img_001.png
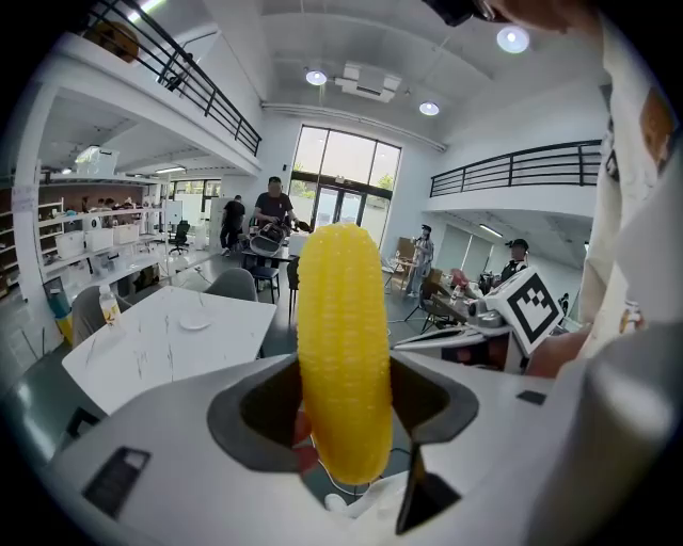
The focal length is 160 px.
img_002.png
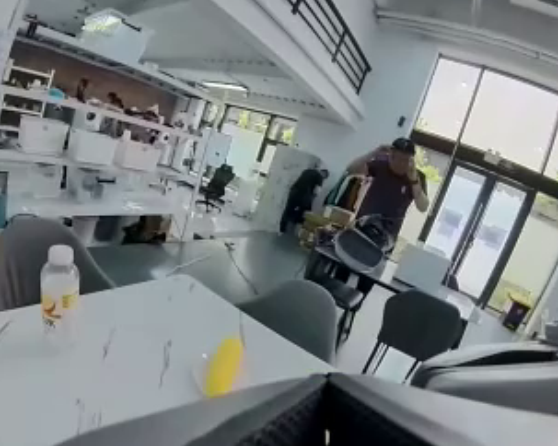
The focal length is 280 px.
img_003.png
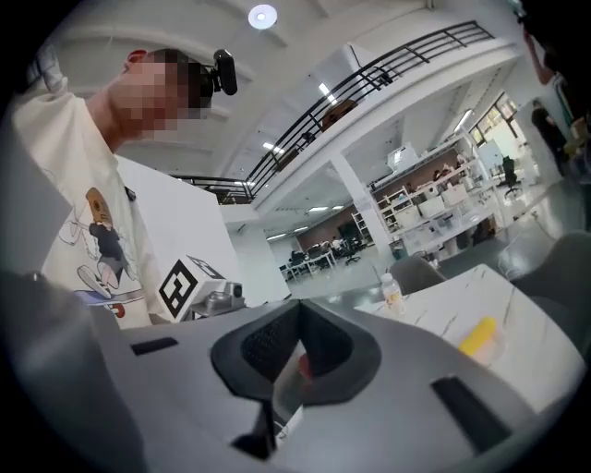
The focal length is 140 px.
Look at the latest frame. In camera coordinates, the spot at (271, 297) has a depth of 15 ft.
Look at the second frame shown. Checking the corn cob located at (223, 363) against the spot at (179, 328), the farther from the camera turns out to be the spot at (179, 328).
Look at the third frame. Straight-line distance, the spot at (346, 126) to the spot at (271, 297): 17 ft.
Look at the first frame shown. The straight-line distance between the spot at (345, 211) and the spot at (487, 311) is 18 ft.
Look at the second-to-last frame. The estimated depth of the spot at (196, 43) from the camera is 13 ft.
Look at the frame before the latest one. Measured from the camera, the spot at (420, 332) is 4 ft away.
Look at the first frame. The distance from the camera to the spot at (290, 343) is 5 ft.
